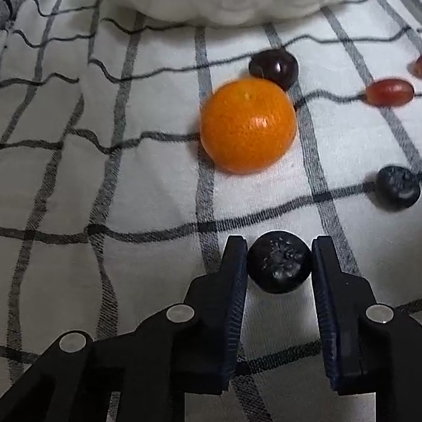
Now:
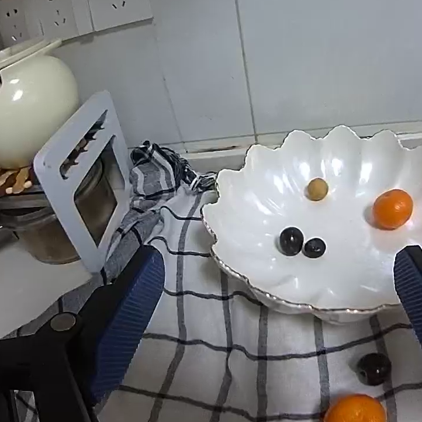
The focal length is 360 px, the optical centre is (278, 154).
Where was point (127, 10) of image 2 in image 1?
out of view
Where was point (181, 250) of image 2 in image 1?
[54, 12]
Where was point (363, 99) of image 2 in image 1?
out of view
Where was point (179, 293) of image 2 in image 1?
[43, 43]
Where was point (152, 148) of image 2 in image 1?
out of view
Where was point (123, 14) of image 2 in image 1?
out of view
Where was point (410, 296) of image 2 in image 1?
on the gripper
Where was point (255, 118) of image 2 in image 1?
out of view
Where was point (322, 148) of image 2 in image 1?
out of view
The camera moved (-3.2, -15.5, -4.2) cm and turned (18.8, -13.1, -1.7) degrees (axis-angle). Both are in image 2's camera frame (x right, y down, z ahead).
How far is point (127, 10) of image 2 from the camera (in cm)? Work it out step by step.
In image 1: out of view, so can't triangulate
Estimated depth ≈ 40.0 cm
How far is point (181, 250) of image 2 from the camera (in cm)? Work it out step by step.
In image 1: (54, 12)
Lens distortion: too large to triangulate
Estimated depth ≈ 40.5 cm
